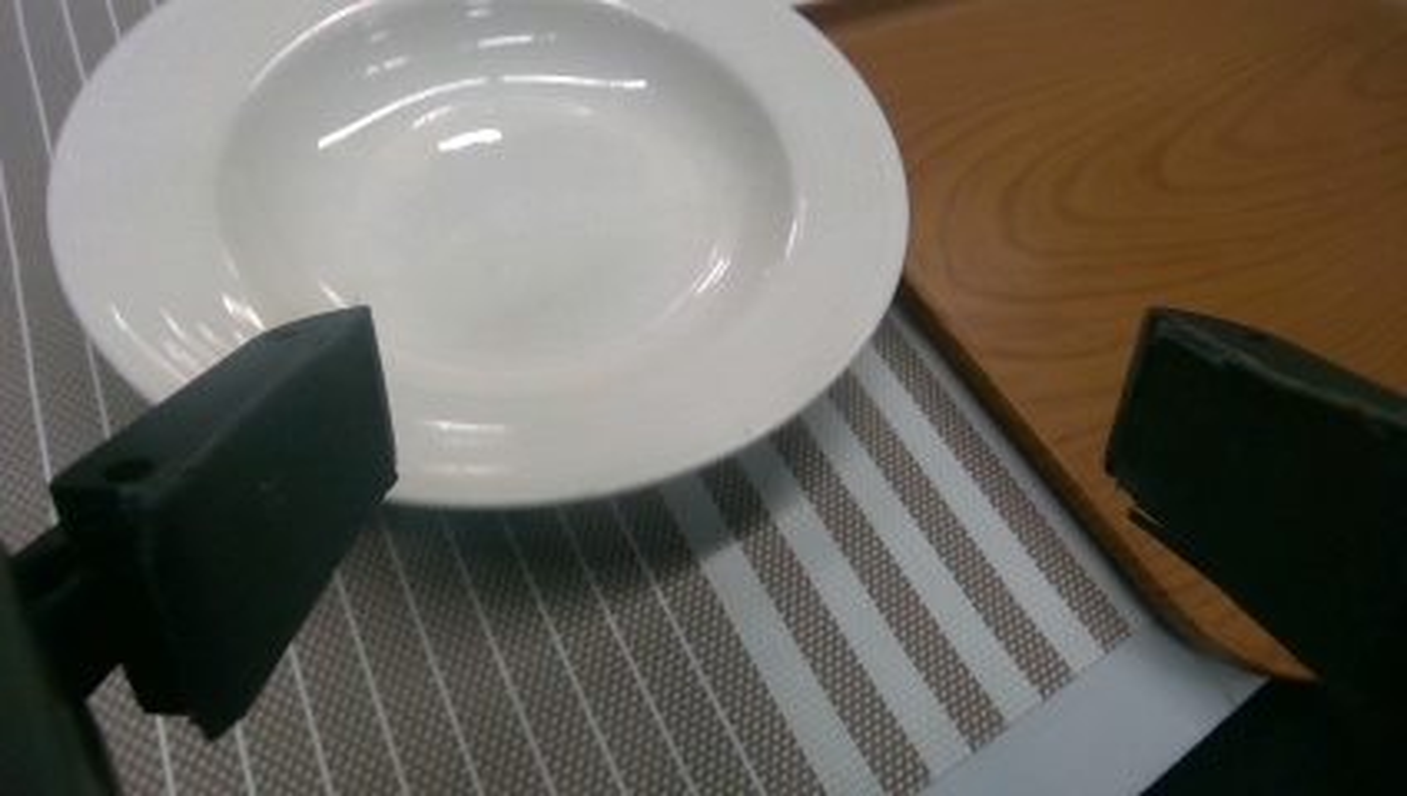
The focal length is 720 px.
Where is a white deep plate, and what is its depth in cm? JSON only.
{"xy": [482, 233], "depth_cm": 20.9}
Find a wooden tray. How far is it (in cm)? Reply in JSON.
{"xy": [1126, 217], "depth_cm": 25.4}
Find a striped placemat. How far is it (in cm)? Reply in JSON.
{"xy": [665, 648], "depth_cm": 16.3}
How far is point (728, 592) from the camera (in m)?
0.172
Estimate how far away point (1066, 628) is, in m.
0.179
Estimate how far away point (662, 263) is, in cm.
21.2
